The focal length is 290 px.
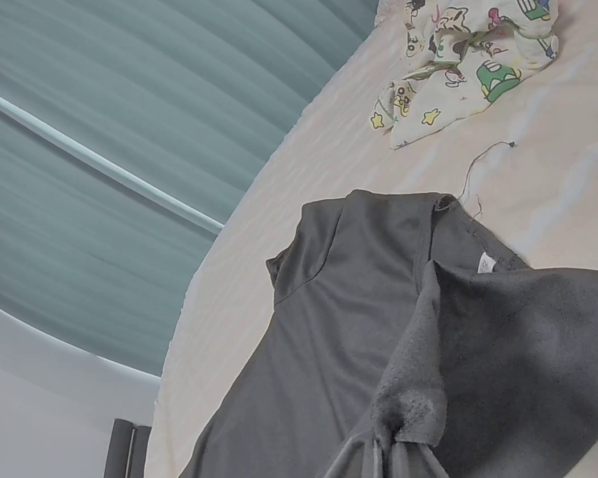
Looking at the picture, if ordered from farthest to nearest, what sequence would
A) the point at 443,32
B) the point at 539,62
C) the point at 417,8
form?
1. the point at 417,8
2. the point at 443,32
3. the point at 539,62

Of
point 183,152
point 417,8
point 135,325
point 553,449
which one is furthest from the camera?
point 135,325

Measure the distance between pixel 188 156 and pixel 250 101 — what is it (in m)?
0.425

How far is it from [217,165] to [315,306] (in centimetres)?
146.3

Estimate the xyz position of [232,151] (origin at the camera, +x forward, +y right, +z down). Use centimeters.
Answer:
(159.1, -36.1, -46.0)

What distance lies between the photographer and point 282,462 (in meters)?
0.226

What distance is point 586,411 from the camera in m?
0.071

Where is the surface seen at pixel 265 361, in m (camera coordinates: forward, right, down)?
(0.356, -0.047, 0.151)

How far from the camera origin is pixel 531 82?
0.655ft

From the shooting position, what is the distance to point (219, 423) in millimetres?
388

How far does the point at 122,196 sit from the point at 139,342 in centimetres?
115.5

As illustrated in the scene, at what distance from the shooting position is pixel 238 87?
1.442m

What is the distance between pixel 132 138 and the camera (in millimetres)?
1501

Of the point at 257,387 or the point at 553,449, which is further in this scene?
the point at 257,387

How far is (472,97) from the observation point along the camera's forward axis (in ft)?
0.849

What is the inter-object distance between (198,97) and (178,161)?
34.5 cm

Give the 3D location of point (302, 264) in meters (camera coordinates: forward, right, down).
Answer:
(0.386, 0.004, 0.032)

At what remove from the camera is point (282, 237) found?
54.5 cm

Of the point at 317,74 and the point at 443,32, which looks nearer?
the point at 443,32

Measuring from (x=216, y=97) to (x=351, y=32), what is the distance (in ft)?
2.400

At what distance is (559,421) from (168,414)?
93.0cm

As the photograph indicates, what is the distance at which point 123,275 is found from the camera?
1.865 meters

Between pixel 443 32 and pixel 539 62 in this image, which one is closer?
pixel 539 62
